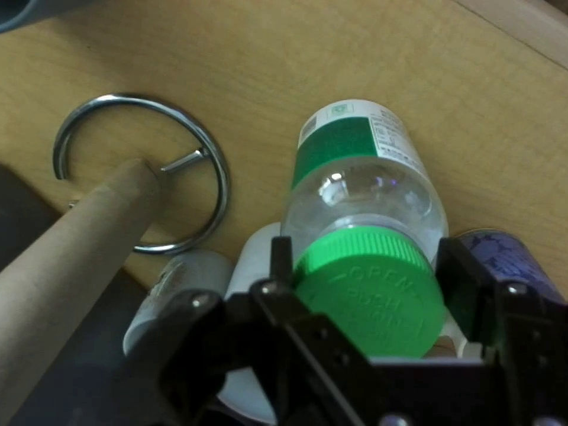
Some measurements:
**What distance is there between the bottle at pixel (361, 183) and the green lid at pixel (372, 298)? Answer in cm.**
~5.3 cm.

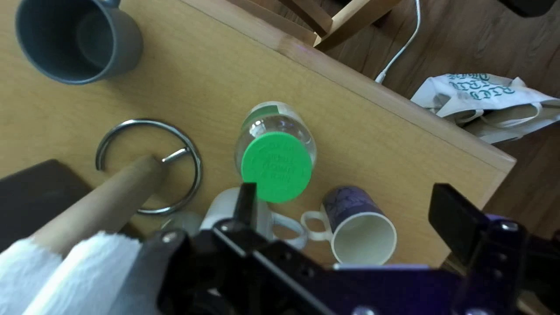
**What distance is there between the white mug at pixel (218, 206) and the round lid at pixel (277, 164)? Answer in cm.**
~15.9 cm.

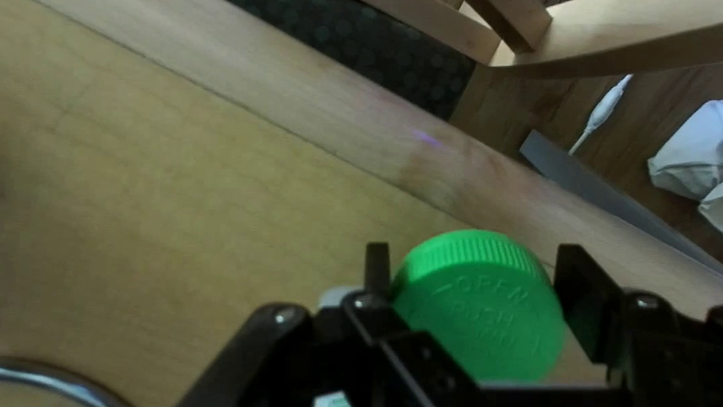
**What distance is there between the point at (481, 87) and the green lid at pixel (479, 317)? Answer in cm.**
~84.9 cm.

